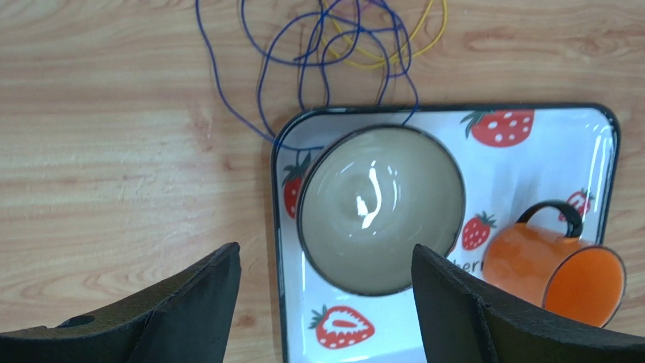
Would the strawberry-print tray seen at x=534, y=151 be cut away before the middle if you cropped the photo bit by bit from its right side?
Yes
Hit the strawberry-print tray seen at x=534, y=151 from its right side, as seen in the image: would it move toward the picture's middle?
Yes
